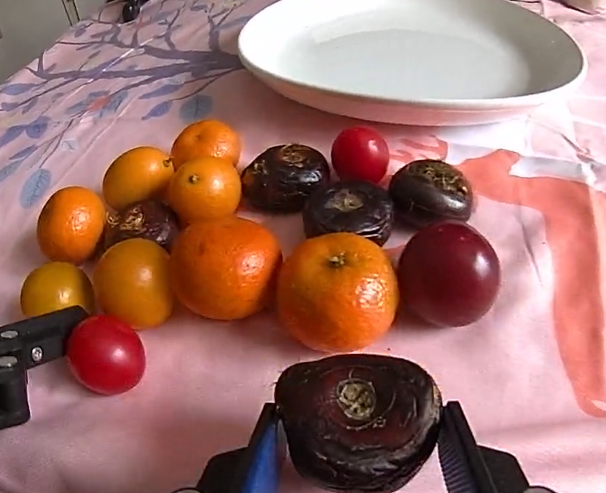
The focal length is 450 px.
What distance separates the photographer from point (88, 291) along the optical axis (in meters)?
0.184

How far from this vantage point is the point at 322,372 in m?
0.113

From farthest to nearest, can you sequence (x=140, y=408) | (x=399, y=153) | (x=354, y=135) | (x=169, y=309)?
(x=399, y=153) > (x=354, y=135) > (x=169, y=309) > (x=140, y=408)

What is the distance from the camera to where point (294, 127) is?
276 millimetres

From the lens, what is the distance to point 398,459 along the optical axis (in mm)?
94

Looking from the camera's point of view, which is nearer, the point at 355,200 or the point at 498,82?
the point at 355,200

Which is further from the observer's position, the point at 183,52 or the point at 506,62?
the point at 183,52

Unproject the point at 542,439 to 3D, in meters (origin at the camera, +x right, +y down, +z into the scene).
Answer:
(0.080, 0.064, 0.126)

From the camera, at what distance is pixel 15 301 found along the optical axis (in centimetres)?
21.2

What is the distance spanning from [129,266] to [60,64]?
46.0cm

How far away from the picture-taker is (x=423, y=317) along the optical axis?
0.160 meters

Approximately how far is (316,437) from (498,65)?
31.1 centimetres

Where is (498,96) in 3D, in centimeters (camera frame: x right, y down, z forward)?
(12.7, -10.5, 27.2)

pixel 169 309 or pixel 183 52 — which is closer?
pixel 169 309

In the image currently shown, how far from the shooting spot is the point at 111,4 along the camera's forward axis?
24.00 inches

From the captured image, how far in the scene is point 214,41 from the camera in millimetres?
401

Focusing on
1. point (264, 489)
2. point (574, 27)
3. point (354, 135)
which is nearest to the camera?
point (264, 489)

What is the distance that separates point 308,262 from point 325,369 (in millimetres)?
54

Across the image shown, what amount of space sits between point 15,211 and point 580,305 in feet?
1.122

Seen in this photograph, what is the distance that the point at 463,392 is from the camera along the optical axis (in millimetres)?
149

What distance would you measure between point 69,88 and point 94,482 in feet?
1.329

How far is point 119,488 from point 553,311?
18.7 centimetres

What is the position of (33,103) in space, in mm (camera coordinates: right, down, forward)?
(-293, -160, 406)
